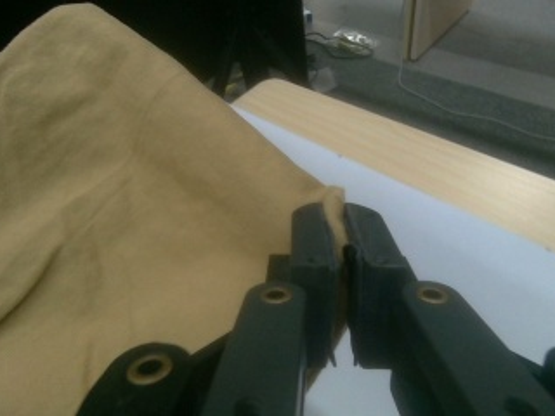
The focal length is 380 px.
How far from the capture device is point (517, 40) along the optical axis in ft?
5.365

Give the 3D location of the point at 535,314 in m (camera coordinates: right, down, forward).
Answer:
(0.182, 0.076, 0.255)

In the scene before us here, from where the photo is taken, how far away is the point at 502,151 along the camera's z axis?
4.098ft

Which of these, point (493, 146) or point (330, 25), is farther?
point (330, 25)

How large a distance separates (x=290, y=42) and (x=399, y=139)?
1.108 meters

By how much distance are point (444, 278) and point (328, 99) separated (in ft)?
0.948

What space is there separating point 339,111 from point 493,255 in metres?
0.256

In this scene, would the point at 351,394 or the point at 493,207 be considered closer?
the point at 351,394

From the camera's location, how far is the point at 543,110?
52.72 inches

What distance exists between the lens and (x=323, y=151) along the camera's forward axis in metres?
0.396

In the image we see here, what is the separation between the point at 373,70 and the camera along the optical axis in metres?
1.649

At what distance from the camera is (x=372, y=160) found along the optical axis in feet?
1.327

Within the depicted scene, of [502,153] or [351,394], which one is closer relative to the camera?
[351,394]

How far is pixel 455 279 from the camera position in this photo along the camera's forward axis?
28.1 centimetres

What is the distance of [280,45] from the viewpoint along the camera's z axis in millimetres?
1416

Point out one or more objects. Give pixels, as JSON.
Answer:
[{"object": "tan cloth", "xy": [80, 174]}]

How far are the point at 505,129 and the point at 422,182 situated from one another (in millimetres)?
1189

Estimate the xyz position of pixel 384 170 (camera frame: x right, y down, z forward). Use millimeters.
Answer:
(113, -39, 391)
